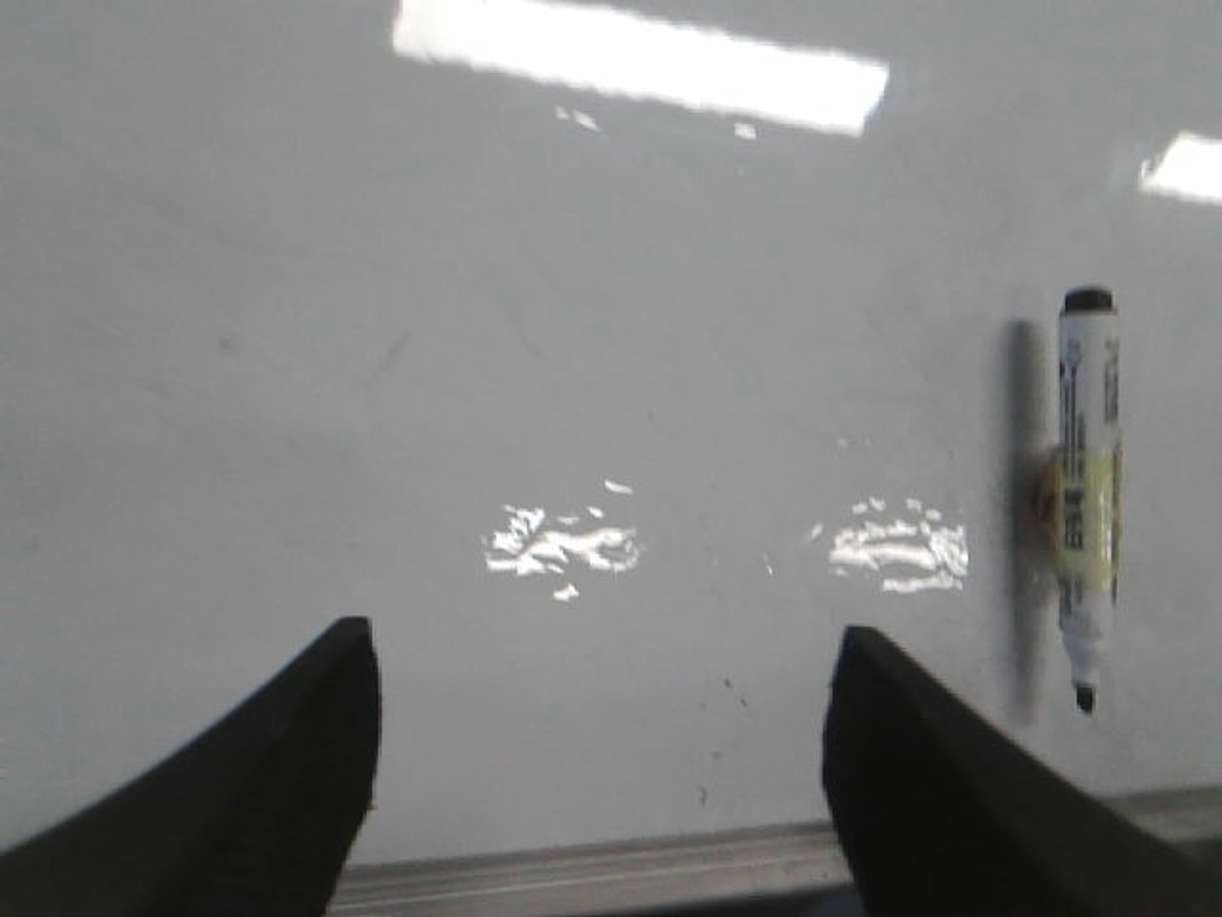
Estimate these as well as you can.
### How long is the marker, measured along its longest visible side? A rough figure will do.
about 13 cm

